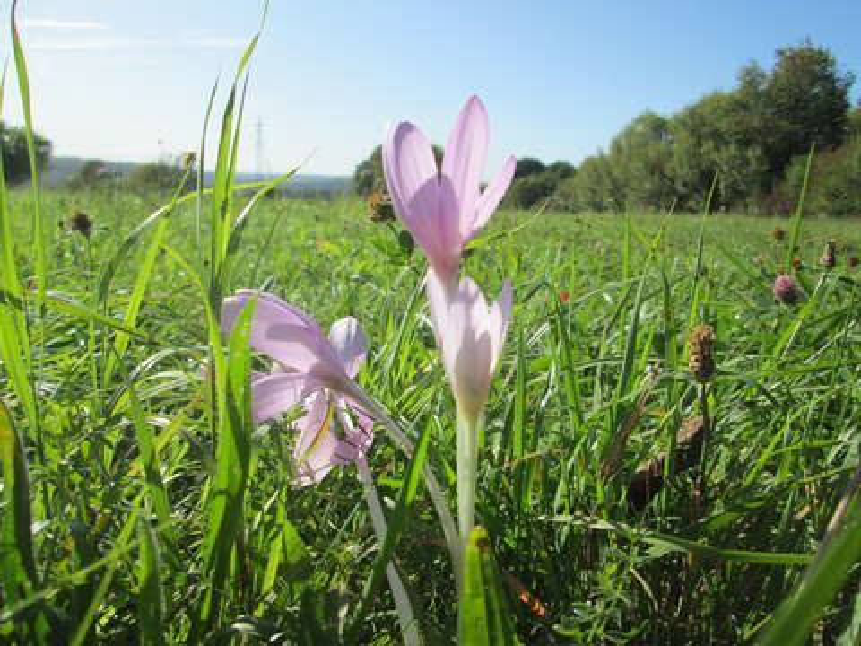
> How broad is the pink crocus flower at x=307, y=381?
About 4.4 centimetres.
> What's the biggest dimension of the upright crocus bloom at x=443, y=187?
6.0 centimetres.
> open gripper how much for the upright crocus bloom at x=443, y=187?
Probably around 3.8 centimetres.
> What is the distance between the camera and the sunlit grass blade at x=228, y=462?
29.0 centimetres or so.
